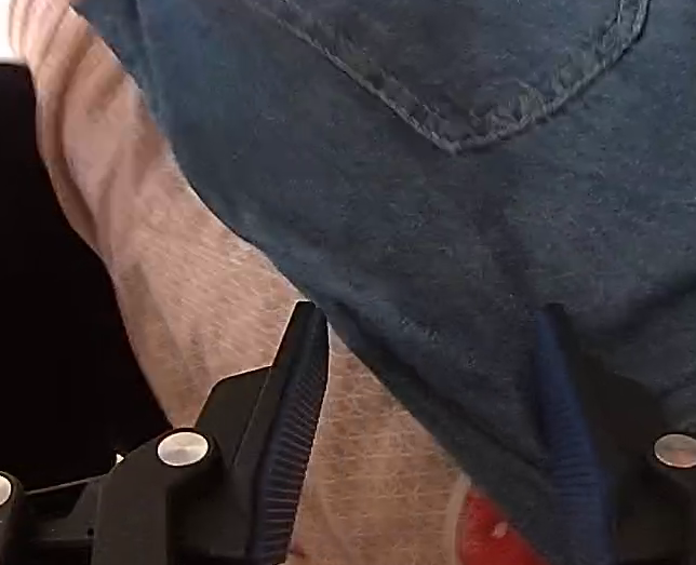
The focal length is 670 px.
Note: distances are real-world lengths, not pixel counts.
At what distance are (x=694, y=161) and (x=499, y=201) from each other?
0.133 ft

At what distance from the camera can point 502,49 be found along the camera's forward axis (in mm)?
139

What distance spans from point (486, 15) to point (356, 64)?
1.29 inches

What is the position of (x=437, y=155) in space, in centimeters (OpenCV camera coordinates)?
(1.9, -2.7, 13.8)

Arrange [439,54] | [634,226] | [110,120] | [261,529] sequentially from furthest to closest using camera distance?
[110,120]
[439,54]
[634,226]
[261,529]

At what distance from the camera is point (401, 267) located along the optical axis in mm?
132

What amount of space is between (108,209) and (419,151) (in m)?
0.141

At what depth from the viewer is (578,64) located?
0.131 metres

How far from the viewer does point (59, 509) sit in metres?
0.079

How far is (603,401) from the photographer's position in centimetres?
9.1

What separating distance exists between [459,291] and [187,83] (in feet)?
0.272

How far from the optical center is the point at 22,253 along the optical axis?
10.57 inches

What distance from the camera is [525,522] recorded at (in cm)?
11.5

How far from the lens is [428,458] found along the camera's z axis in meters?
0.141

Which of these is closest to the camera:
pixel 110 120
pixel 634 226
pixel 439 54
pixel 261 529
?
pixel 261 529

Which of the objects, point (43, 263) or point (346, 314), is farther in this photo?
point (43, 263)

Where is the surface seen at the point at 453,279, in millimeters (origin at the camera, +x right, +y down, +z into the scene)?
(20, 0, 128)

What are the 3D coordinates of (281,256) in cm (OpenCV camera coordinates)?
(-1.4, -0.5, 14.1)

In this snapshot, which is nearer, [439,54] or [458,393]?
[458,393]

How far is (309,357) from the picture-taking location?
111 mm

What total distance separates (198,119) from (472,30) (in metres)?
0.068

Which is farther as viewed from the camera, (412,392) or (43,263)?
(43,263)

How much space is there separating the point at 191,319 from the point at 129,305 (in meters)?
0.045
